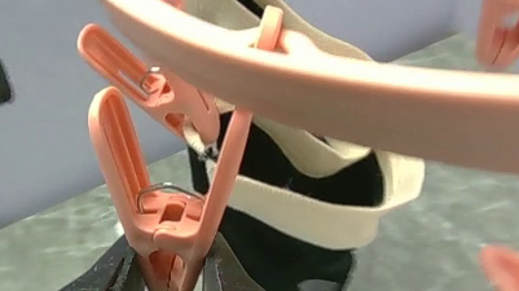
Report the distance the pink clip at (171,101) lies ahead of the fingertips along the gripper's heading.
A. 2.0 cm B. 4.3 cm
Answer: B.
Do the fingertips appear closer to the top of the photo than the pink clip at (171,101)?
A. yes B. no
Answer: B.
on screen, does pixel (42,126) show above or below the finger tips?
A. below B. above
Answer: B.
